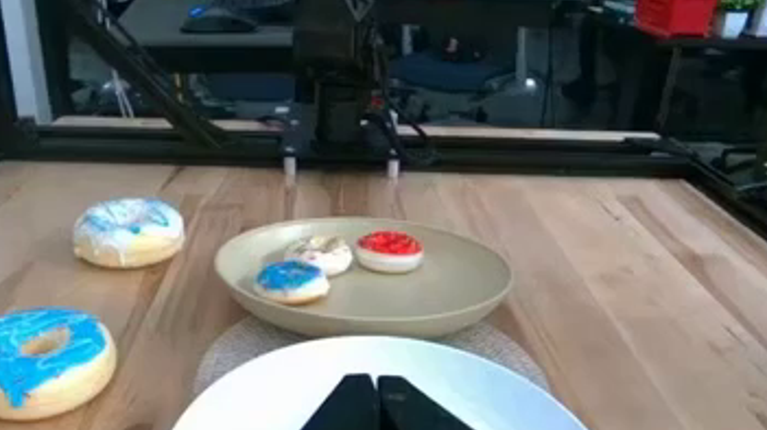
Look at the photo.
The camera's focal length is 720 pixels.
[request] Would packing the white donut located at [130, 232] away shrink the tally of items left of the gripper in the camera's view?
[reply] Yes
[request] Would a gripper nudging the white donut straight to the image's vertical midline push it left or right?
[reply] Right
